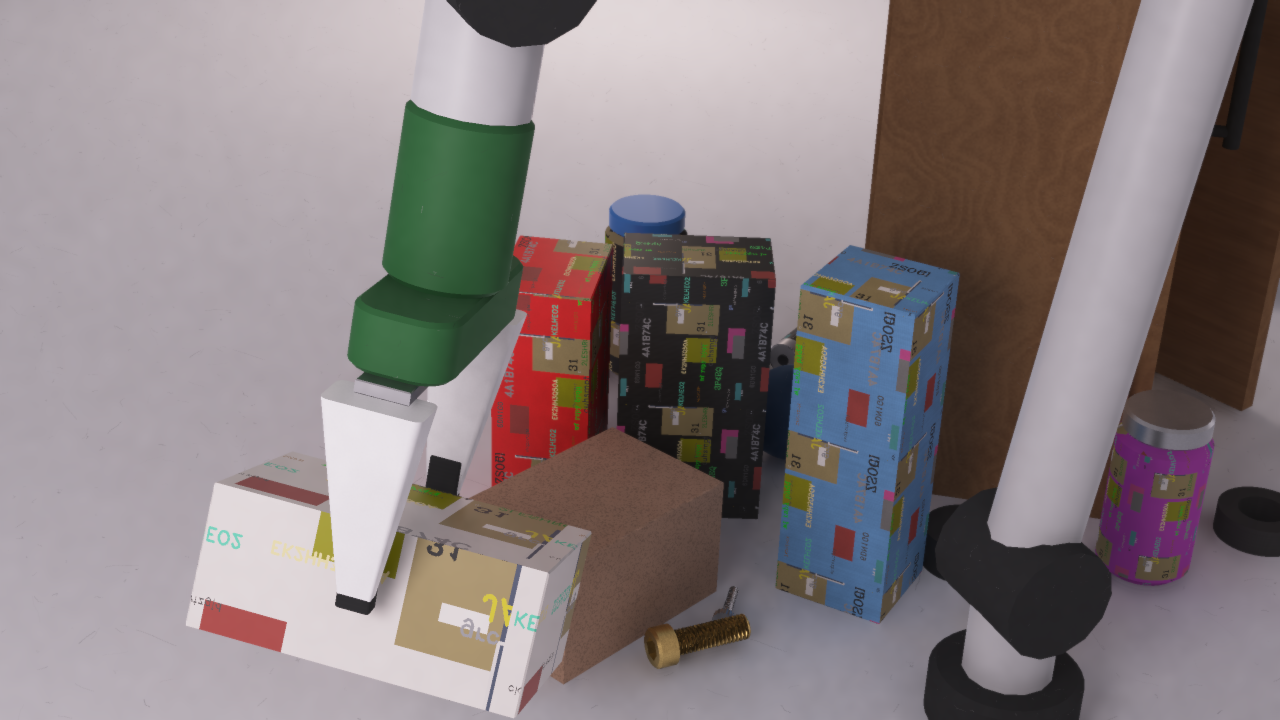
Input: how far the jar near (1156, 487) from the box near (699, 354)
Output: The distance from the jar near (1156, 487) to the box near (699, 354) is 296 mm.
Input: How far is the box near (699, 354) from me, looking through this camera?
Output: The box near (699, 354) has a depth from the camera of 1203 mm.
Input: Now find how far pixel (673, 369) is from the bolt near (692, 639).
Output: Between the bolt near (692, 639) and pixel (673, 369), the distance is 186 mm.
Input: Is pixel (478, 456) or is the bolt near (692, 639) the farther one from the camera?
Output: Given pixel (478, 456) and the bolt near (692, 639), the farther one from the lens is pixel (478, 456).
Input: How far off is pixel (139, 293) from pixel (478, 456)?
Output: The real-world distance between pixel (478, 456) and pixel (139, 293) is approximately 379 mm.
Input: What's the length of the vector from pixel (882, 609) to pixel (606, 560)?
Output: Straight-line distance, pixel (882, 609) to pixel (606, 560): 187 mm.
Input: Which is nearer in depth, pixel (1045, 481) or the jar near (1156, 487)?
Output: In the comparison between pixel (1045, 481) and the jar near (1156, 487), the closer to the camera is pixel (1045, 481).
